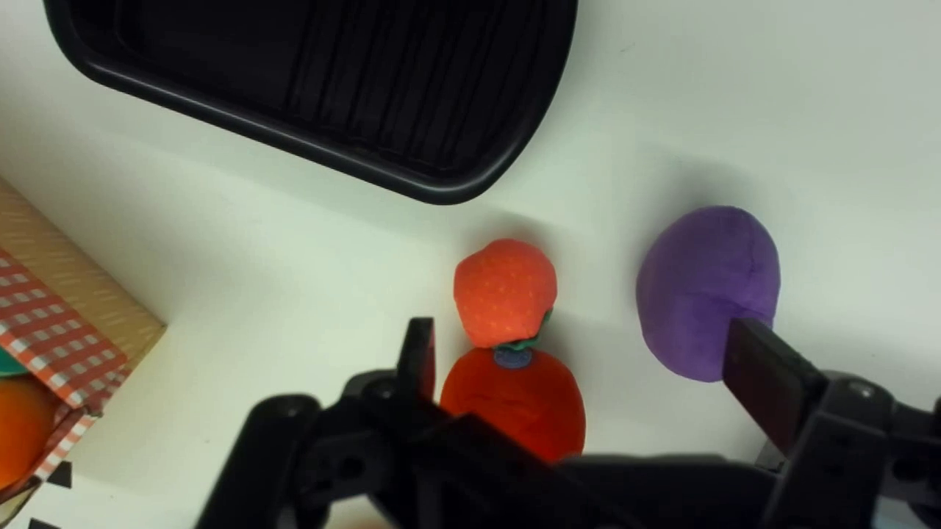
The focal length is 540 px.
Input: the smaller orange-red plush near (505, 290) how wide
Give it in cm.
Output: About 5.5 cm
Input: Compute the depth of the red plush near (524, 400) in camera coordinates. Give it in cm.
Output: About 25.9 cm
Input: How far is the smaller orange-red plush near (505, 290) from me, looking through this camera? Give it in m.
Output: About 0.269 m
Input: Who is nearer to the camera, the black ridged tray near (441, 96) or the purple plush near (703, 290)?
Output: The purple plush
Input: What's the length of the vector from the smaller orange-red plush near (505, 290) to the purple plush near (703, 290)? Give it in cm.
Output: About 9.2 cm
